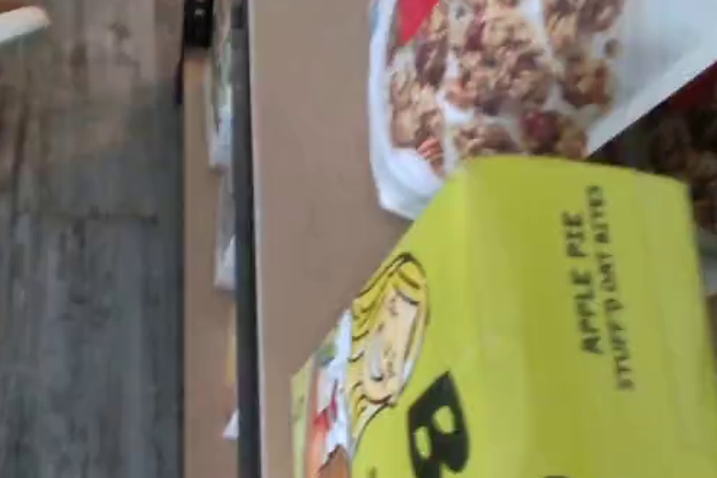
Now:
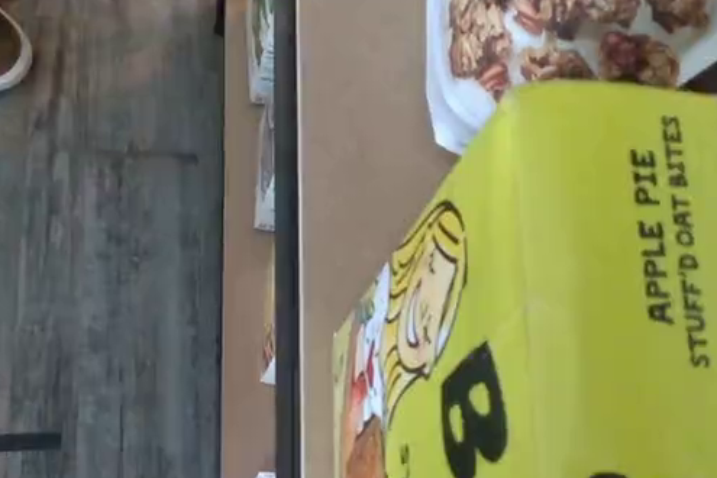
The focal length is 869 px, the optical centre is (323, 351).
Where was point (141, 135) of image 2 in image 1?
[103, 200]
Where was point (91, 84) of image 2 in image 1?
[54, 150]
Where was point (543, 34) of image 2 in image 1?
[471, 110]
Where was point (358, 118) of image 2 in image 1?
[310, 183]
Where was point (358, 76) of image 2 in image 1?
[310, 145]
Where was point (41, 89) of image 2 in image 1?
[3, 155]
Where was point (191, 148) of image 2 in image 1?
[152, 212]
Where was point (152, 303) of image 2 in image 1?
[114, 361]
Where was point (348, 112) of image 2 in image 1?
[301, 178]
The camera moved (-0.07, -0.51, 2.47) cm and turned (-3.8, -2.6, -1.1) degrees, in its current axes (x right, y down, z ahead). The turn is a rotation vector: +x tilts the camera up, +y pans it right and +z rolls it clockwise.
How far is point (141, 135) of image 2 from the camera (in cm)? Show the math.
Same point in image 1: (103, 200)
Lens distortion: small
Corrected for the turn = (103, 200) rotated by (3.8, 2.6, 1.1) degrees = (145, 138)
Shift in x = 145 - 141 = 4 px, too small to triangulate
Depth ≈ 108.4 cm
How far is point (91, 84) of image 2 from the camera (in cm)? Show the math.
Same point in image 1: (54, 150)
Lens distortion: small
Corrected for the turn = (54, 150) rotated by (3.8, 2.6, 1.1) degrees = (97, 86)
Shift in x = 97 - 91 = 6 px, too small to triangulate
Depth ≈ 109.1 cm
